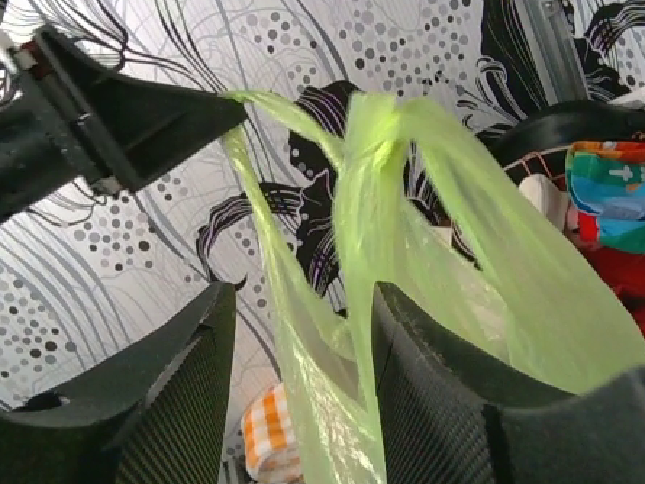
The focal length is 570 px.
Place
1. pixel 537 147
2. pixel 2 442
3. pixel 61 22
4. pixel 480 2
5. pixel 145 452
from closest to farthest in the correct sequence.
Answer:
1. pixel 2 442
2. pixel 145 452
3. pixel 61 22
4. pixel 537 147
5. pixel 480 2

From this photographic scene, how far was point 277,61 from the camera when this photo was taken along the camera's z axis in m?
0.760

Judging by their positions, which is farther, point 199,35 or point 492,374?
point 199,35

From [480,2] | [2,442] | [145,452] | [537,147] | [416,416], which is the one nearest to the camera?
[2,442]

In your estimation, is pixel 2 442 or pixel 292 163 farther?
pixel 292 163

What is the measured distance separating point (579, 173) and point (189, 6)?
0.529 m

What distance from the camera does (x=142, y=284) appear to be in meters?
0.807

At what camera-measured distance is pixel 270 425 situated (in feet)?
2.676

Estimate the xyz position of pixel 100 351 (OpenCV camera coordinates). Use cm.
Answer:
(-32.7, 16.1, 82.1)

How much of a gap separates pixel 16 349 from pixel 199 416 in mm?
806

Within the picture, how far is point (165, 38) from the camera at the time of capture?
706 mm

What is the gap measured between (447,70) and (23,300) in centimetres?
69.2

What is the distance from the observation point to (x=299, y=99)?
0.787 m

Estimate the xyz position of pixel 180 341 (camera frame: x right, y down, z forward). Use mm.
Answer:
(-25, 17, 99)

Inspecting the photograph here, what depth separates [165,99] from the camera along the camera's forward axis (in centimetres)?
29.1

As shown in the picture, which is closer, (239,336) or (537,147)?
(537,147)

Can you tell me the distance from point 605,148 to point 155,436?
0.752 m

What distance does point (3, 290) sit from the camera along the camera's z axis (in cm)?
74.8

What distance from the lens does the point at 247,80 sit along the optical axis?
0.756 meters

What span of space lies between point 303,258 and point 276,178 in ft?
0.443

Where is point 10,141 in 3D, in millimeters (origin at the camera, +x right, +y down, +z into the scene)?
(-160, -52, 280)

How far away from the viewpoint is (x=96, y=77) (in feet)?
0.906

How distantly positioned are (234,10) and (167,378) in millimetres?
720
